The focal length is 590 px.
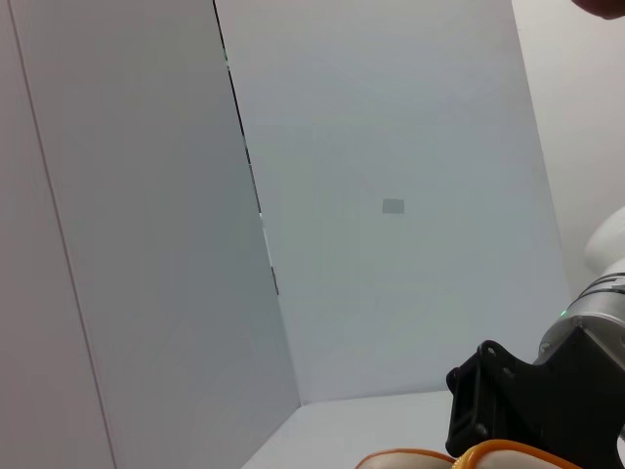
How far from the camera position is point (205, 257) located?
2.389 feet

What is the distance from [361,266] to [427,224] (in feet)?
0.363

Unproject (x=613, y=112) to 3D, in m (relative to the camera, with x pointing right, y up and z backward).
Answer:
(0.690, 0.280, -1.348)

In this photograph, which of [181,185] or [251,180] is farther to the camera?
[251,180]

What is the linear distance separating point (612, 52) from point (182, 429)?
130.3cm

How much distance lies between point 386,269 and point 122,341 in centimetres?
40.0

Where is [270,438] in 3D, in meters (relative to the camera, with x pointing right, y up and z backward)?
(-0.046, -0.263, -0.781)

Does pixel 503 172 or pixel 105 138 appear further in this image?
pixel 503 172

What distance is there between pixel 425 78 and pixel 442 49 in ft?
0.137

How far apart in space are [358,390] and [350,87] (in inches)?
17.04

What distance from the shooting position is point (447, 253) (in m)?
0.809

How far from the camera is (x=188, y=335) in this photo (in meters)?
0.665

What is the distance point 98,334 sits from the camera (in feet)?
1.758

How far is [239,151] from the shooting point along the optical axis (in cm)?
87.0

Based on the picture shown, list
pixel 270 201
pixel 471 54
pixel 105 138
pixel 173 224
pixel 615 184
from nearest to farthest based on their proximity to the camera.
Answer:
pixel 105 138 < pixel 173 224 < pixel 471 54 < pixel 270 201 < pixel 615 184

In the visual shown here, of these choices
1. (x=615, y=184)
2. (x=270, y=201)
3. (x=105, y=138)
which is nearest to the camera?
(x=105, y=138)

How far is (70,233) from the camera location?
20.87 inches

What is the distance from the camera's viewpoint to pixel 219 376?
2.314ft

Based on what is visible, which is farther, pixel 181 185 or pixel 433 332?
pixel 433 332

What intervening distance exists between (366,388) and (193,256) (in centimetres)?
33.4

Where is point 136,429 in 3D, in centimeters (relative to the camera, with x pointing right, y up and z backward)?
(-15.7, -17.8, -55.7)

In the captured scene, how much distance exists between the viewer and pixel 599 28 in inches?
55.04

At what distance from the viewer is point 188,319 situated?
671mm
